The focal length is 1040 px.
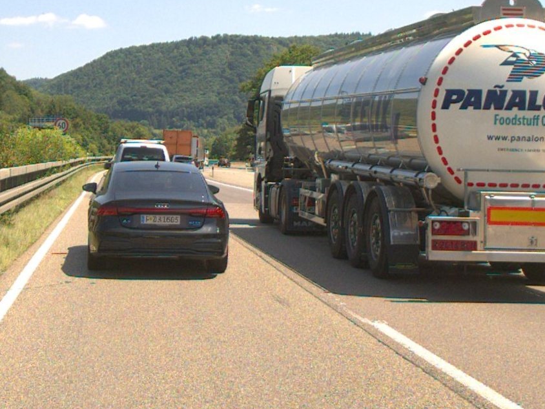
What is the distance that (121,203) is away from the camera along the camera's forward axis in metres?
12.7

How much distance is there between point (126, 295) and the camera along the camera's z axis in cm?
1141

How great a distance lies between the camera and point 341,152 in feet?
59.3

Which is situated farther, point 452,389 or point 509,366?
point 509,366

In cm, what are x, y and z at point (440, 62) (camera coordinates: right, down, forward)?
(190, -155, 1219)

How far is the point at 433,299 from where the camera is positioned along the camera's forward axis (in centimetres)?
1180

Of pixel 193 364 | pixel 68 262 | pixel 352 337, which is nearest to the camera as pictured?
pixel 193 364

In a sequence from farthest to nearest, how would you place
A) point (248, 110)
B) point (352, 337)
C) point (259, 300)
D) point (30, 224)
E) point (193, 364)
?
point (248, 110) > point (30, 224) > point (259, 300) > point (352, 337) > point (193, 364)

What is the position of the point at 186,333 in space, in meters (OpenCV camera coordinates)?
(-0.73, 1.05, 8.95)

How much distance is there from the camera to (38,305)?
33.7 feet

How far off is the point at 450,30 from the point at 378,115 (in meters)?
1.85

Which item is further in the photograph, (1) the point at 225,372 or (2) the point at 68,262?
(2) the point at 68,262

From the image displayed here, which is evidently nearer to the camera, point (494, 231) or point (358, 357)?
point (358, 357)

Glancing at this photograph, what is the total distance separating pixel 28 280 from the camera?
12197 mm

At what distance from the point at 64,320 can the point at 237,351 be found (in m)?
2.00

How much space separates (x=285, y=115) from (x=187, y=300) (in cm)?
1199

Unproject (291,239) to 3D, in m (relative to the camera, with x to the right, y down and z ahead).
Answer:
(0.33, 0.61, 19.35)

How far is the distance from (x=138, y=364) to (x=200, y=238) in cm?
520

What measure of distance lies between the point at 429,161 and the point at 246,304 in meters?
3.44

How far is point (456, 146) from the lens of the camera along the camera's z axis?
12.2 meters

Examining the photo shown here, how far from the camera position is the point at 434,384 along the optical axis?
7375mm

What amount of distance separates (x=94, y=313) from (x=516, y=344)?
3829 millimetres

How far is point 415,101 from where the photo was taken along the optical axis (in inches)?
504
